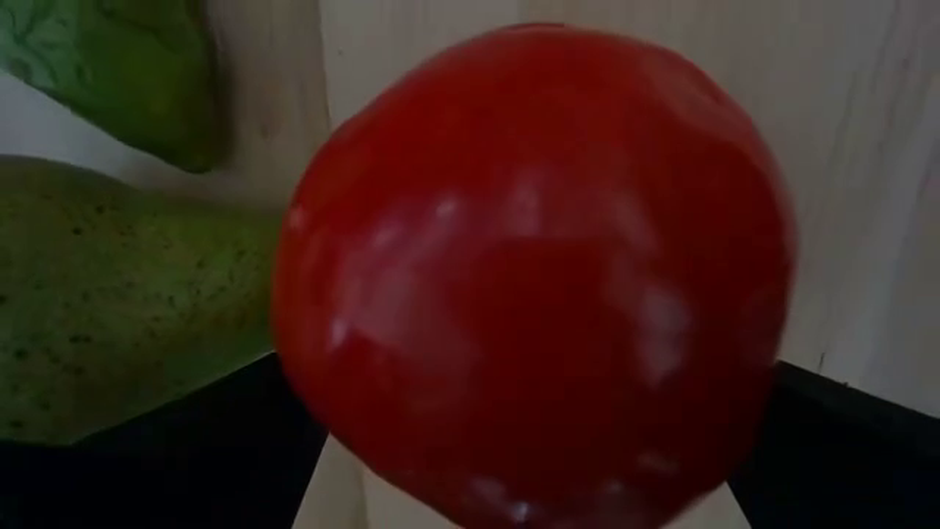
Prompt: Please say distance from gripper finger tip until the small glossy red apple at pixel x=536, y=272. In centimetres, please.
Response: 5.3

